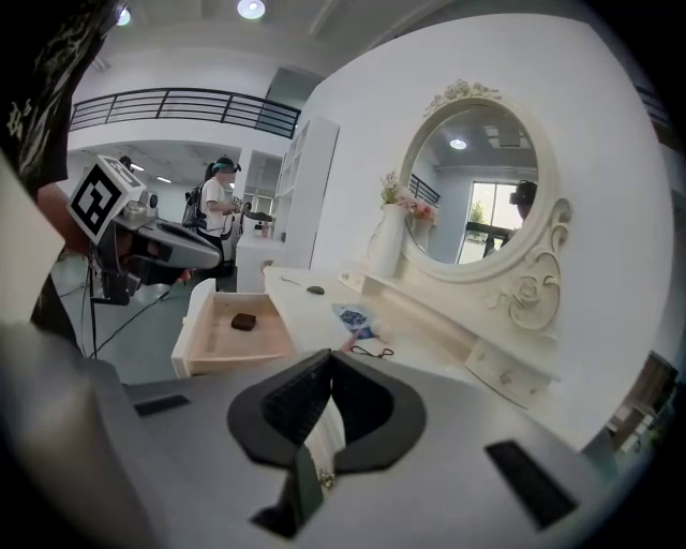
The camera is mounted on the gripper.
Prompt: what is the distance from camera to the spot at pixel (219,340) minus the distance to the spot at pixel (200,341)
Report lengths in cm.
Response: 8.4

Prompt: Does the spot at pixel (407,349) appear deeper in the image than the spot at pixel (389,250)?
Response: Nope

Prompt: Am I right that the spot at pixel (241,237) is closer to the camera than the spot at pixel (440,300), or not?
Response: Nope

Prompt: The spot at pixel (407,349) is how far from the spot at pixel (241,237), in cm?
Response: 166.4

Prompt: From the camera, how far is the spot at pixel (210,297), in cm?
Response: 42.3

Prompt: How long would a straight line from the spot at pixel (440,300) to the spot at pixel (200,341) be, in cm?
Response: 59.6

